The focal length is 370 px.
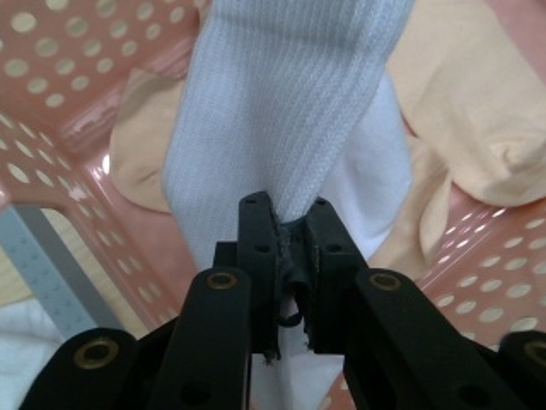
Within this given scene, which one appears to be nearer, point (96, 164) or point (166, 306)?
point (166, 306)

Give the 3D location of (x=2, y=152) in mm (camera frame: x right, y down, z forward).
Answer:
(-96, -19, 125)

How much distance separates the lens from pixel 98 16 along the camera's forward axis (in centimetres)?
15.4

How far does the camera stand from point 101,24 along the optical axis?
0.159 metres

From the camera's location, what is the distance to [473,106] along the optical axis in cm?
21.1

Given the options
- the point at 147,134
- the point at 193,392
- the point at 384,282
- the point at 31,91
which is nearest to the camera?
the point at 193,392

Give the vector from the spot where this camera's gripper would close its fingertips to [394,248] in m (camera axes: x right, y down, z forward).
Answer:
(0.060, 0.015, 0.082)

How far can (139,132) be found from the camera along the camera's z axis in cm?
19.2

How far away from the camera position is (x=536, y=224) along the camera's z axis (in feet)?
0.616

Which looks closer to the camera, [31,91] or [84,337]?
[84,337]

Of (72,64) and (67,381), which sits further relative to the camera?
(72,64)

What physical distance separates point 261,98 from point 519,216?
0.567 ft

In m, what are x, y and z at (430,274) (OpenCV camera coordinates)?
(0.083, 0.036, 0.199)

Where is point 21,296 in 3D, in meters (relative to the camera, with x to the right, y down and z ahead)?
(-0.133, 0.048, 0.187)

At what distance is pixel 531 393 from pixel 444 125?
0.178 metres

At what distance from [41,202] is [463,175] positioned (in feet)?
0.658

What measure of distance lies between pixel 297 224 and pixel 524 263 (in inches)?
5.01

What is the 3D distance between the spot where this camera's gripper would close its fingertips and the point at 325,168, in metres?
0.031

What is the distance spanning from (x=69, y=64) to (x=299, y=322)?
0.154 meters

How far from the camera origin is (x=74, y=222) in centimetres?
14.4

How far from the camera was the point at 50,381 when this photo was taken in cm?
5.0

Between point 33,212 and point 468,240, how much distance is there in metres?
0.204

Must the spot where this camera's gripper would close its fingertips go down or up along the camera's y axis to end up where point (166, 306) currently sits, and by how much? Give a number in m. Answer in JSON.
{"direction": "down", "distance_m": 0.040}

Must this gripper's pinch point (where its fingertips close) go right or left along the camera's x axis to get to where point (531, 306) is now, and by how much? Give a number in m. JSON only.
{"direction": "right", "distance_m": 0.093}

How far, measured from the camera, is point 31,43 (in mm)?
142

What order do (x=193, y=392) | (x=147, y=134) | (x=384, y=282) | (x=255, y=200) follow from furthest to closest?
1. (x=147, y=134)
2. (x=255, y=200)
3. (x=384, y=282)
4. (x=193, y=392)

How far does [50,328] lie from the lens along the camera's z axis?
178 millimetres
